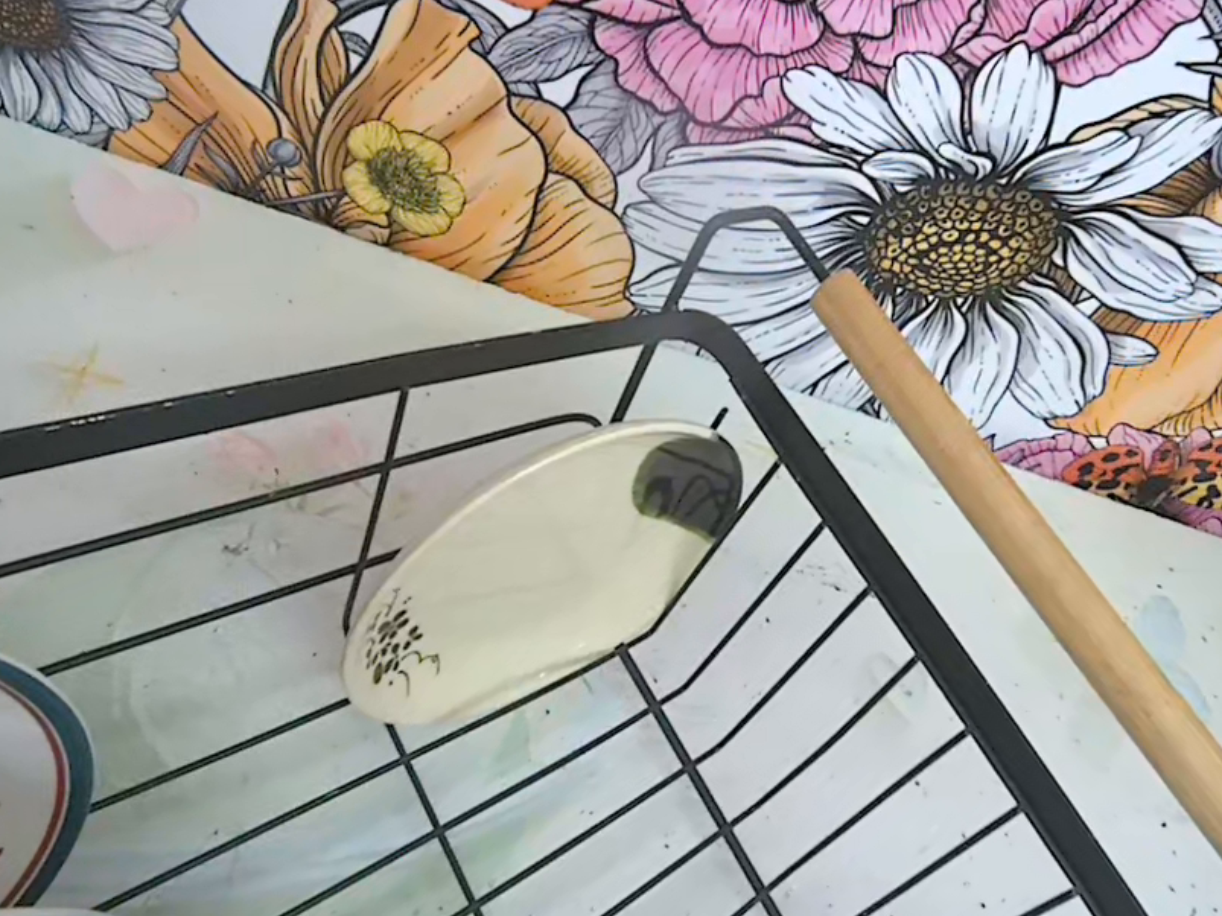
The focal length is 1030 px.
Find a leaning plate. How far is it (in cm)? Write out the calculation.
Location: (522, 578)
Edge pixels: (347, 695), (738, 454)
Size in the image = sqrt((738 - 347)^2 + (695 - 454)^2) = 459 px
Actual size: about 15.3 cm
Depth = focal length * actual size / size in the image = 1030 * 15.3 / 459 = 34.3 cm
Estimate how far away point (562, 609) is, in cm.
39.7
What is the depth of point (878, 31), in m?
0.463
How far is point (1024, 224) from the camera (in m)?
0.547
